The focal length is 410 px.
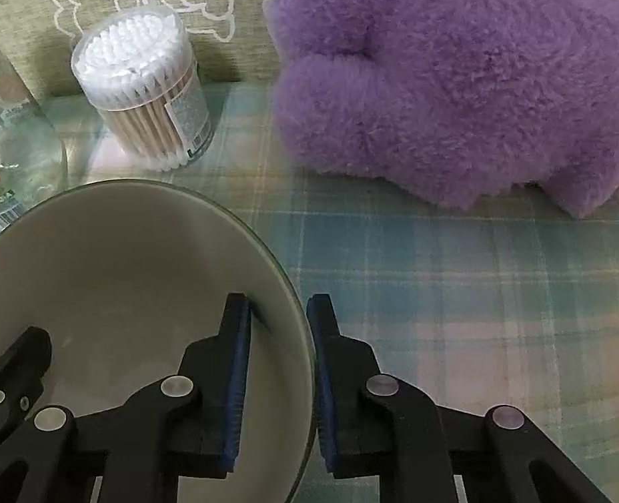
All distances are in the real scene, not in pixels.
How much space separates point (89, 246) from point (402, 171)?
0.133 metres

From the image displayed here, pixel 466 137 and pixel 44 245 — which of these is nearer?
pixel 44 245

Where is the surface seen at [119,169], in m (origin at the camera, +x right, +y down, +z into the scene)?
(-0.109, -0.046, 0.216)

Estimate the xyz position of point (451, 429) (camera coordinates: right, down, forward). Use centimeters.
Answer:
(2.9, 3.7, 7.5)

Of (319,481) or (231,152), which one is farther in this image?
(231,152)

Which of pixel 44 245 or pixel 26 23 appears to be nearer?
pixel 44 245

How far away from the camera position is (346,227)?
194 mm

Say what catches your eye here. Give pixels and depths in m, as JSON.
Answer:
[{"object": "bowl", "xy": [119, 253], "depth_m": 0.136}]

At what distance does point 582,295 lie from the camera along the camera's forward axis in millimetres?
172

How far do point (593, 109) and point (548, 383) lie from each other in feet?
0.394

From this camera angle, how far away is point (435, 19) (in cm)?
13.8

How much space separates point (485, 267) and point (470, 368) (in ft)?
0.159

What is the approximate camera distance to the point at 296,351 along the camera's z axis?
100 mm

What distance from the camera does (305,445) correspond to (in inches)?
3.35

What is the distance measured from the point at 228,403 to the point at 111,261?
86 mm

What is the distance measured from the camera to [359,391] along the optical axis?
0.270 feet

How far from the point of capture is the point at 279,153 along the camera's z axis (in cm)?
21.5

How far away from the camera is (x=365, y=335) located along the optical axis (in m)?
0.171
